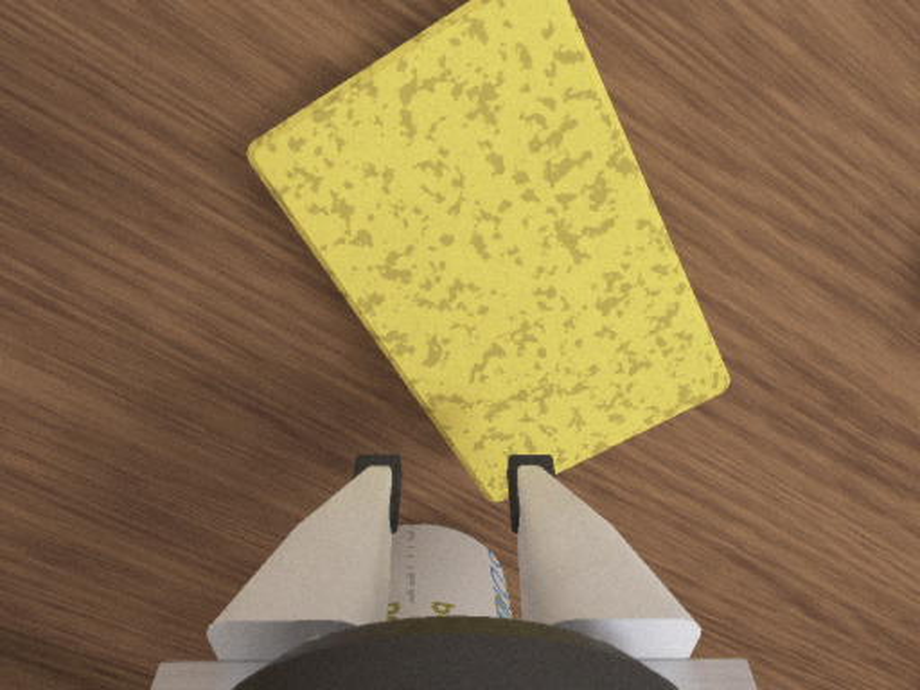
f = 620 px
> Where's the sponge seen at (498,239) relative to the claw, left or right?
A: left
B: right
B: right
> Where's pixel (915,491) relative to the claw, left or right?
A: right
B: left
A: right
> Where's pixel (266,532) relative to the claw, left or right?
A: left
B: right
A: left
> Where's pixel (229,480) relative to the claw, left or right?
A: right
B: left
B: left
